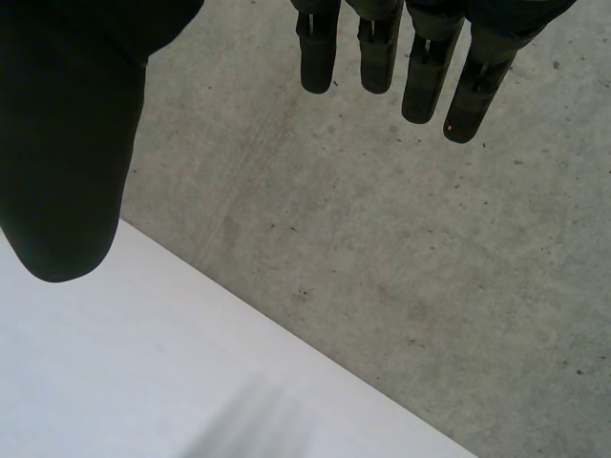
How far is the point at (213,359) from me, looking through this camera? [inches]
19.3 inches
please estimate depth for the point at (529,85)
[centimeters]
57.3 centimeters
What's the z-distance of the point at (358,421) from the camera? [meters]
0.535 meters
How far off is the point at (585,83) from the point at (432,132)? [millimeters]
225 millimeters
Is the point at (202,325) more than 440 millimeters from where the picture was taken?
yes
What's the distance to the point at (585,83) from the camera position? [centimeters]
55.5 centimeters
